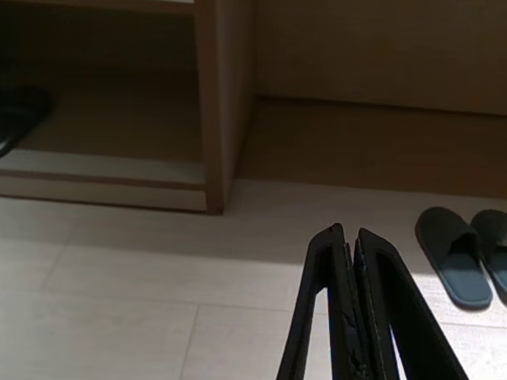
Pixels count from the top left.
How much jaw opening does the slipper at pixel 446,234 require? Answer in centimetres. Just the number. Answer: 10.2
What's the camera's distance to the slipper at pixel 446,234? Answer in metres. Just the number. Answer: 1.079
